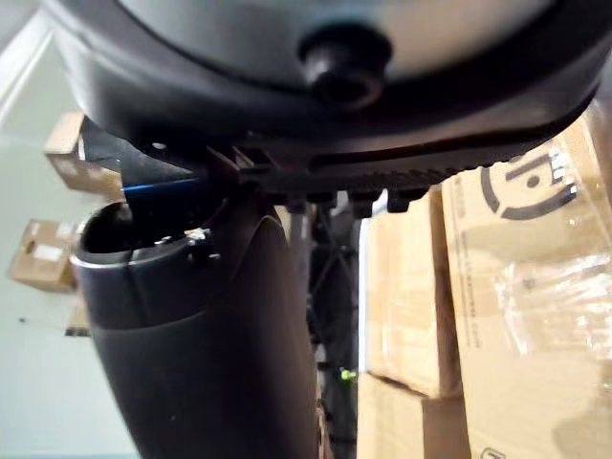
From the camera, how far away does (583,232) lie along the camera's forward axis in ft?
0.56

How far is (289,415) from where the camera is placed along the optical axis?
0.233 ft

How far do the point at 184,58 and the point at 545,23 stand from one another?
55mm

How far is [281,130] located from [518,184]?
217mm

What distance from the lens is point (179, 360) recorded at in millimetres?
57

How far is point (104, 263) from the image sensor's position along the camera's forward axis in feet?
0.17

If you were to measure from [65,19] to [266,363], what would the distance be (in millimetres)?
70

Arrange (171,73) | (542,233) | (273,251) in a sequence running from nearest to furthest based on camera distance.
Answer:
1. (171,73)
2. (273,251)
3. (542,233)

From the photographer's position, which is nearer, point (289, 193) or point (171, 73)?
point (171, 73)

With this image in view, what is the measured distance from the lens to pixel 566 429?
6.51 inches

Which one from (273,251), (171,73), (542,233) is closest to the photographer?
(171,73)

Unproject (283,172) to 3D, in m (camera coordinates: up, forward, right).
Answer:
(0.015, 0.069, -0.007)

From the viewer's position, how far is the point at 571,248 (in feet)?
0.57

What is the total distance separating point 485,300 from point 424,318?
2.49 inches

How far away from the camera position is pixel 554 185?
0.611 ft

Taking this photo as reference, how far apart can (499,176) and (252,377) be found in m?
0.23

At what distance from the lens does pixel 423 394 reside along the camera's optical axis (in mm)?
270

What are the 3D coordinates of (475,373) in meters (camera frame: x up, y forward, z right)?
(-0.109, 0.225, 0.128)

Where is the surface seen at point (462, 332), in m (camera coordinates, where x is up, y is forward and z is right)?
(-0.081, 0.237, 0.124)

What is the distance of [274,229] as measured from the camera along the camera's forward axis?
0.244 ft

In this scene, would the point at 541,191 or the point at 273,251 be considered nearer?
the point at 273,251

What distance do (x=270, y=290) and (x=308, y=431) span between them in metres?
0.04
